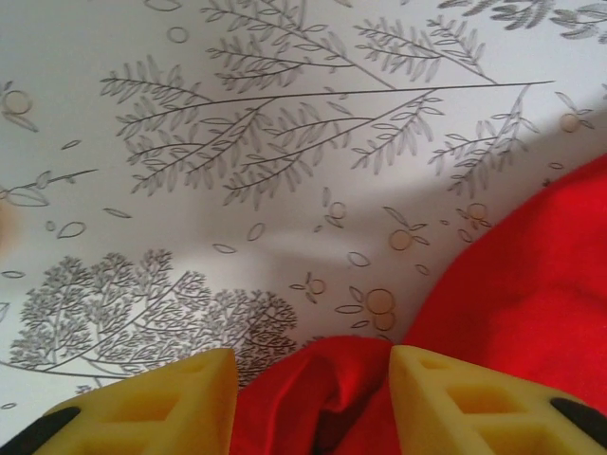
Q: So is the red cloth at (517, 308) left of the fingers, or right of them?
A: right
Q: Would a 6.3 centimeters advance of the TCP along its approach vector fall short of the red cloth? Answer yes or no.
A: no
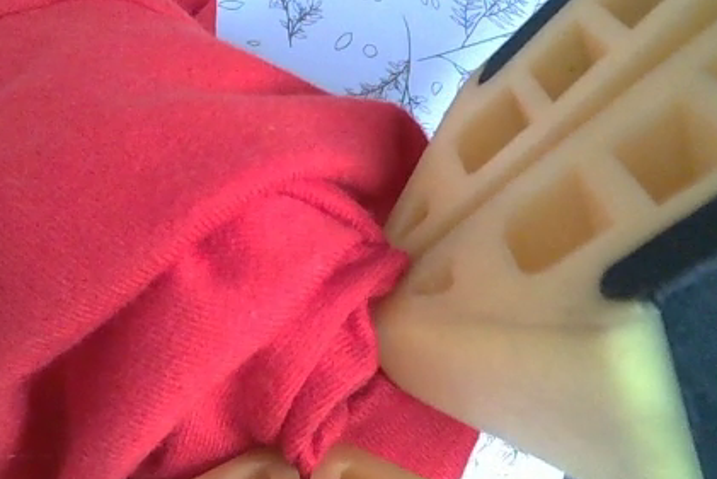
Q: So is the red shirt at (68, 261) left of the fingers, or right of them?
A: left
